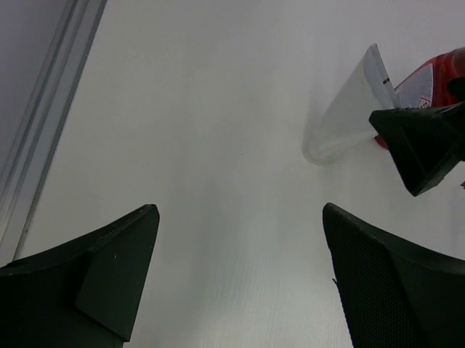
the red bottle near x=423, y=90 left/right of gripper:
Right.
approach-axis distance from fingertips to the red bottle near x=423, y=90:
21.1 centimeters.
